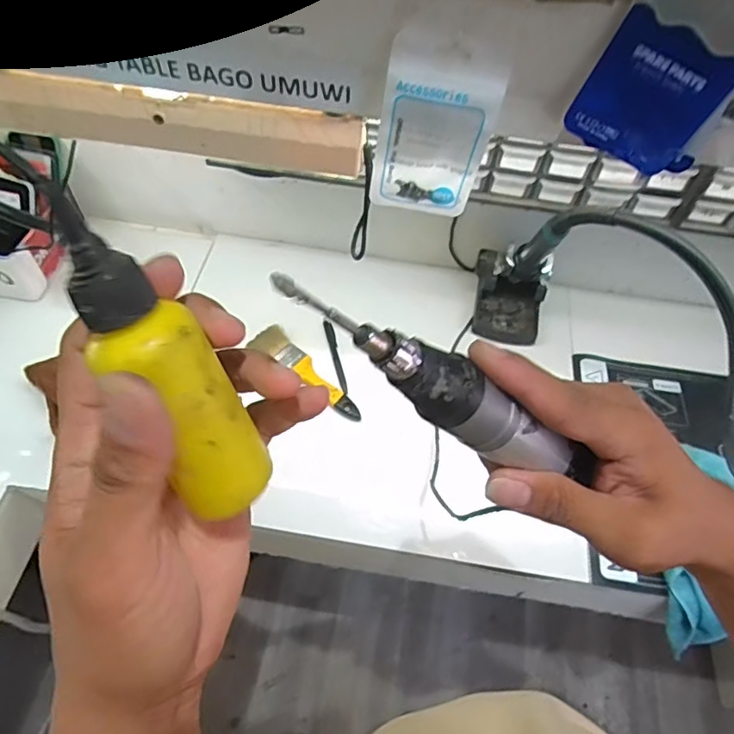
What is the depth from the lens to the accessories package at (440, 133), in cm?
39.9
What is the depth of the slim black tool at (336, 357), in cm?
79.9
